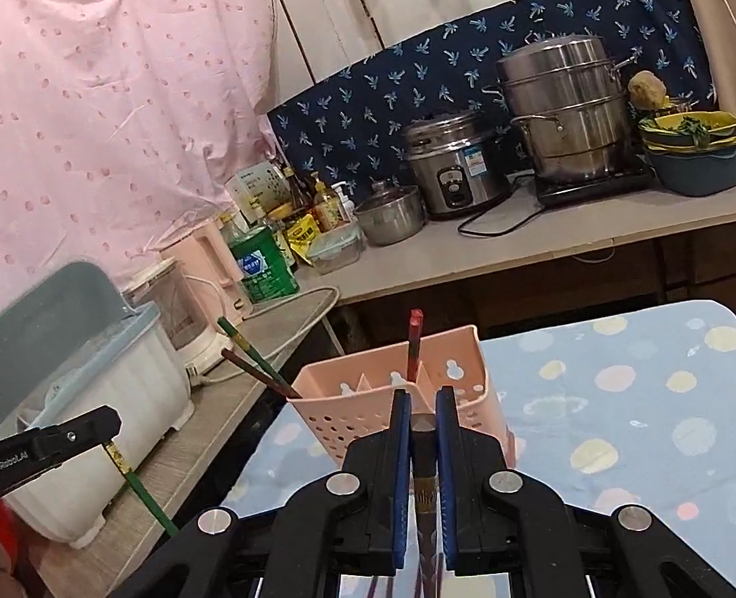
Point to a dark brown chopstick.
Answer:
(426, 512)

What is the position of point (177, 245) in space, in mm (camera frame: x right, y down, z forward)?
(-422, -115, 847)

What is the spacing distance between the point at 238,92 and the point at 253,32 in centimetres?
26.0

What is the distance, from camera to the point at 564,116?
2.417 ft

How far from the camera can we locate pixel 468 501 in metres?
0.072

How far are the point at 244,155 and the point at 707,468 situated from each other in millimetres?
1432

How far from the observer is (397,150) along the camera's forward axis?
4.318ft

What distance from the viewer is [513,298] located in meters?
0.861

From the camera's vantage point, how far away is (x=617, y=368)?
41.7 centimetres

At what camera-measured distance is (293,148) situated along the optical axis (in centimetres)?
143.0

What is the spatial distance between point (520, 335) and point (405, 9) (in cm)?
116.6

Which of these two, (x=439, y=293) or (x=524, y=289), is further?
(x=439, y=293)

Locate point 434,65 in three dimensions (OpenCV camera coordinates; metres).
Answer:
(0.179, -0.707, 1.104)

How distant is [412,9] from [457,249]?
885 mm

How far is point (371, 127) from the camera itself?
1.294 metres

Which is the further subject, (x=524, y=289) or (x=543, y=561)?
(x=524, y=289)

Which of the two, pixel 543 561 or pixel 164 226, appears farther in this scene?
pixel 164 226

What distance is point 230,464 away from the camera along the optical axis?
0.606 metres
